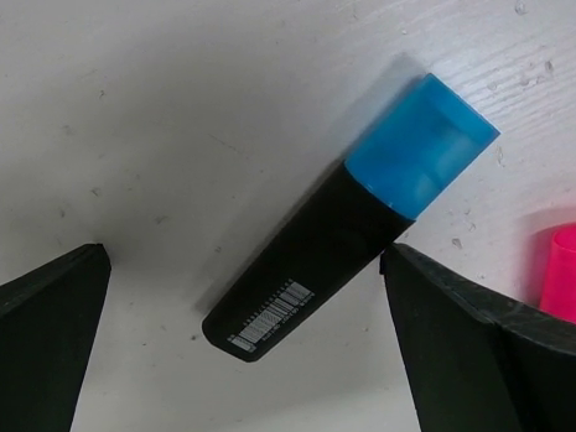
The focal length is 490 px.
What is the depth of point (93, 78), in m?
0.125
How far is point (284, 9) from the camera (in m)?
0.118
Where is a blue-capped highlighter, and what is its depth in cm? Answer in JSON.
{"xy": [431, 134], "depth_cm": 12.2}
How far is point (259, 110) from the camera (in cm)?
13.1
